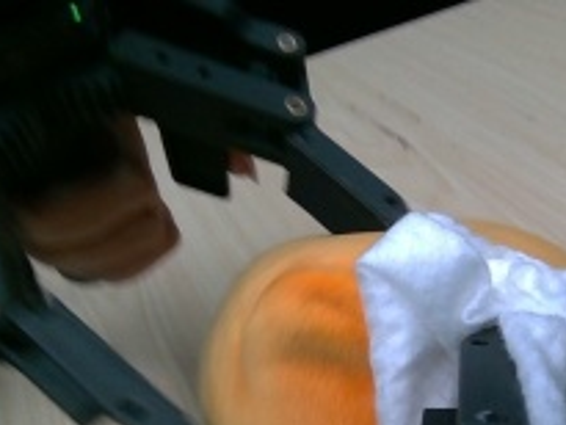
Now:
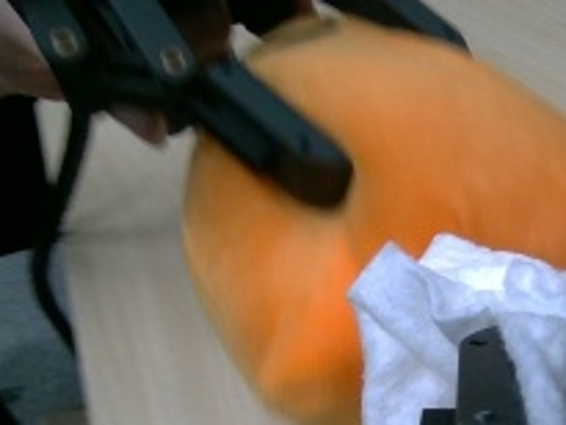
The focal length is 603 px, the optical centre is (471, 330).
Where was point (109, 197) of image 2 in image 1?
hidden
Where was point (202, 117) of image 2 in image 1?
moved
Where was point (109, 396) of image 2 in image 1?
out of view
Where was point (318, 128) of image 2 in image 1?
moved
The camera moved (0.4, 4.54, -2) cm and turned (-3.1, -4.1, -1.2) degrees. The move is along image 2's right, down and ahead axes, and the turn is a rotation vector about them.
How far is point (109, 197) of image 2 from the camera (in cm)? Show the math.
Match in image 1: hidden, so can't triangulate
Depth by eye ≈ 34.7 cm
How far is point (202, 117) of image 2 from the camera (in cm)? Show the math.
Match in image 1: it moved, so can't triangulate
Depth by eye ≈ 14.1 cm
